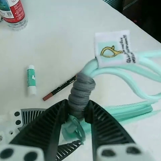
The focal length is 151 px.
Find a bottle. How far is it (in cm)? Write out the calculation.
Position in the image: (12, 11)
Edge pixels: (2, 17), (22, 6)
Apparent size = sqrt((22 - 2)**2 + (17 - 6)**2) = 23 px
True size ~ 5.9 cm
Depth = focal length * true size / apparent size = 151 * 5.9 / 23 = 38.7 cm
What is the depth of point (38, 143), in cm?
8.3
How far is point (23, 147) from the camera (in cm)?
7.6
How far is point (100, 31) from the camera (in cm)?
44.0
